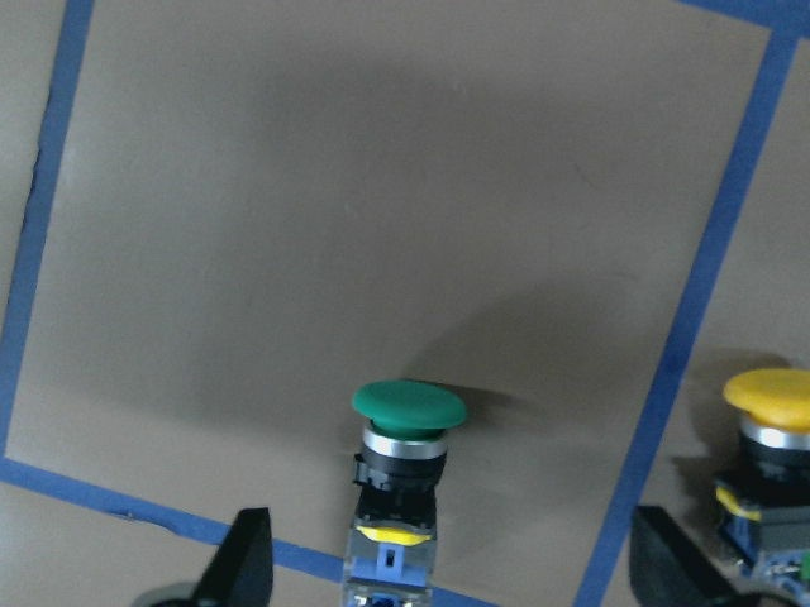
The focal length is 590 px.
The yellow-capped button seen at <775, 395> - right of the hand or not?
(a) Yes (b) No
(a) Yes
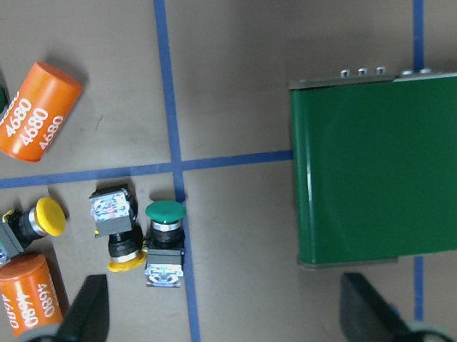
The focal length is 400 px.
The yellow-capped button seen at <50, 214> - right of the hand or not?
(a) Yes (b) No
(b) No
